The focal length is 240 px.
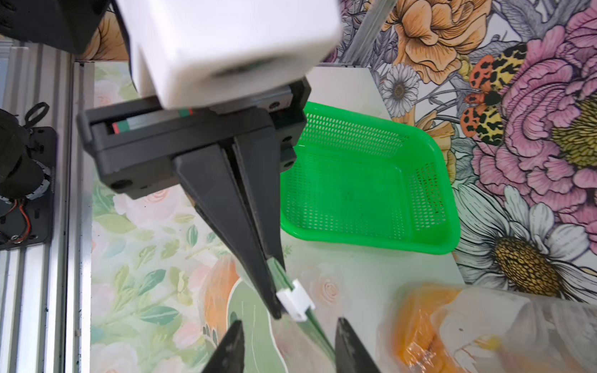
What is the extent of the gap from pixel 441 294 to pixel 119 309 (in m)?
0.503

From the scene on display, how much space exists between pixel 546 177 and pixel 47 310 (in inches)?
30.90

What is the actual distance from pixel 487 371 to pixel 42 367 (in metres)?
0.558

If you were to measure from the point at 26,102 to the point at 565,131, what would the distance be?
89.4cm

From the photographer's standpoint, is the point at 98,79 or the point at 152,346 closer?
the point at 152,346

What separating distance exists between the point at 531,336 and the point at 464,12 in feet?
1.676

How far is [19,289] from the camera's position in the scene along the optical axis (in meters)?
0.322

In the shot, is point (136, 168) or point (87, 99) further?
point (87, 99)

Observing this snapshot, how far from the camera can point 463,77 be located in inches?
19.49

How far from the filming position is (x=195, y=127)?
98 mm

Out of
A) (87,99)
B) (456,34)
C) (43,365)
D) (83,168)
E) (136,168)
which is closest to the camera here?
(136,168)

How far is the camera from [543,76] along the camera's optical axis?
1.285 ft

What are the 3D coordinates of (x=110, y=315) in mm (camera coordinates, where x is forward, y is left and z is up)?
(339, 278, -177)

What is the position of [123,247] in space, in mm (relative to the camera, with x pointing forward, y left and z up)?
(375, 283, -93)

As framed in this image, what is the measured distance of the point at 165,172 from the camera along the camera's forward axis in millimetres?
104

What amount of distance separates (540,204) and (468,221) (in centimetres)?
12.7

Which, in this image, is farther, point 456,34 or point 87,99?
point 456,34

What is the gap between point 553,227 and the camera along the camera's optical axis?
16.11 inches

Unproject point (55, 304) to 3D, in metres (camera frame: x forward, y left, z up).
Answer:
(0.327, 0.349, -0.157)

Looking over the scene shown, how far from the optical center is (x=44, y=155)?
0.388m

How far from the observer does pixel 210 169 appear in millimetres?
99

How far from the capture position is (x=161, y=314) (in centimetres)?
35.6

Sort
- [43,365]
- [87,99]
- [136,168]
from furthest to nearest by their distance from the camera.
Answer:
[87,99] → [43,365] → [136,168]
